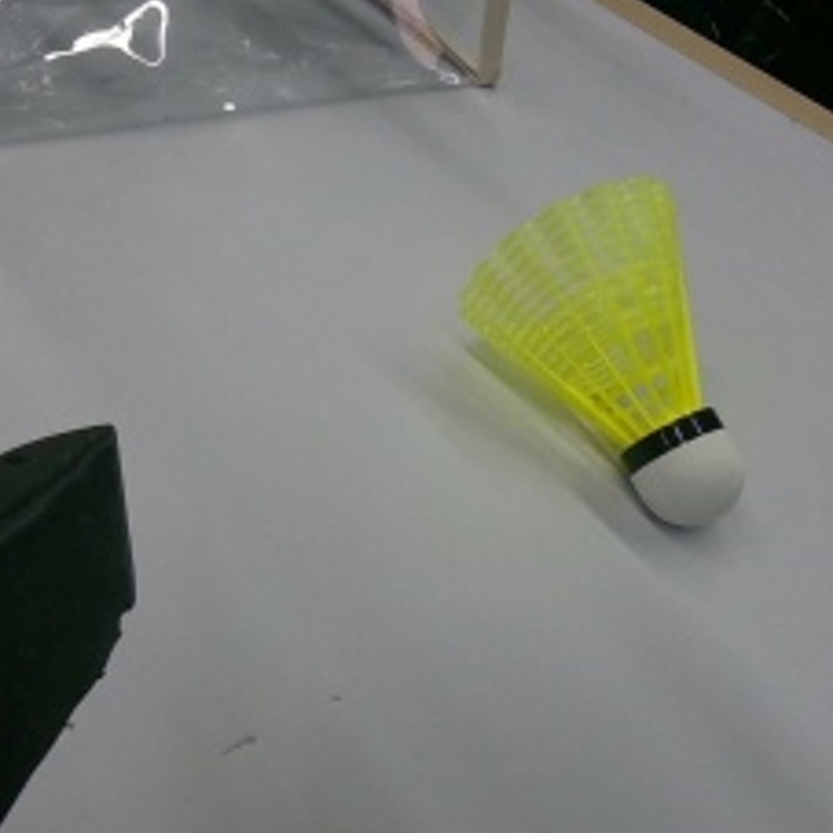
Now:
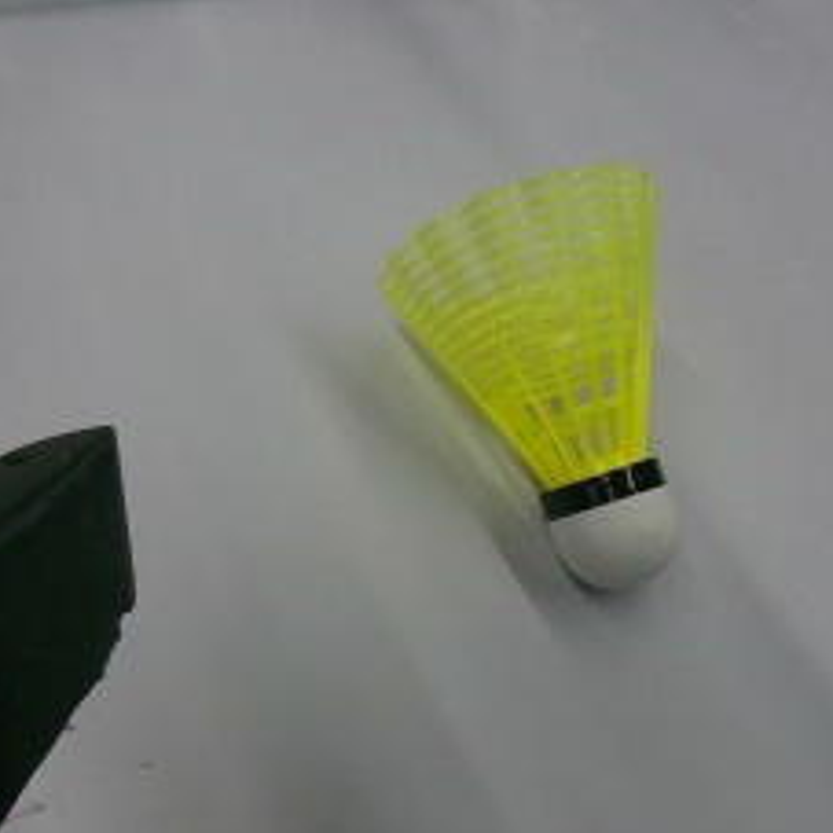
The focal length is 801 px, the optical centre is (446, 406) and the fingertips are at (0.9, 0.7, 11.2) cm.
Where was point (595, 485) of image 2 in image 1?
[667, 432]
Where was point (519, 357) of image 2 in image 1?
[595, 333]
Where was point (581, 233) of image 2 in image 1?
[633, 230]
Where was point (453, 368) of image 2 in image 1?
[534, 359]
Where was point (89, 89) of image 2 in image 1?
[168, 187]
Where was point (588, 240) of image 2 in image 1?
[639, 235]
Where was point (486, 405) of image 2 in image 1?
[565, 385]
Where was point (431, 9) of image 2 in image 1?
[430, 118]
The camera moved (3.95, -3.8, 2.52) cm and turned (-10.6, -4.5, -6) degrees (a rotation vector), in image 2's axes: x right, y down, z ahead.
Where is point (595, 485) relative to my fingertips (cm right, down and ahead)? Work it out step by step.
Match in image 1: (667, 432)
Lens distortion: small
With the camera's turn undone = (667, 432) rotated by (10.6, 4.5, 6) degrees = (742, 309)
Parallax in y = 309 − 485 = -176 px
Pixels from centre = 309 − 406 = -97 px
Depth = (focal length × move down − pixels from centre × move ahead) / parallax = (801 × (-3.8) − (-97) × 2.52) / (-176) = (-3043.8 − (-244.44)) / (-176) = -2799.36 / (-176) = 15.9 cm
Right of the camera = (x − centre x) × depth / focal length = (595 − 446) × 15.9 / 801 = 3.0 cm
Down from the camera = (y − centre y) × depth / focal length = (485 − 406) × 15.9 / 801 = 1.6 cm
Offset = (right, down, depth) − fingertips = (3.0, 1.6, 15.9) − (0.9, 0.7, 11.2) = (2.1, 0.9, 4.7) cm
Between the fingers? no
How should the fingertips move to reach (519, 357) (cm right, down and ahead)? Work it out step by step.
Match in image 1: (595, 333)
Lens distortion: small
With the camera's turn undone = (595, 333) rotated by (10.6, 4.5, 6) degrees = (683, 197)
Parallax in x = 683 − 519 = 164 px
Pixels from centre = 683 − 446 = 237 px
Depth = (focal length × move right − pixels from centre × move ahead) / parallax = (801 × 3.95 − 237 × 2.52) / 164 = (3163.95 − 597.24) / 164 = 2566.71 / 164 = 15.7 cm
Right of the camera = (x − centre x) × depth / focal length = (519 − 446) × 15.7 / 801 = 1.4 cm
Down from the camera = (y − centre y) × depth / focal length = (357 − 406) × 15.7 / 801 = -1.0 cm
Offset = (right, down, depth) − fingertips = (1.4, -1.0, 15.7) − (0.9, 0.7, 11.2) = (0.5, -1.7, 4.5) cm
Between the fingers? no
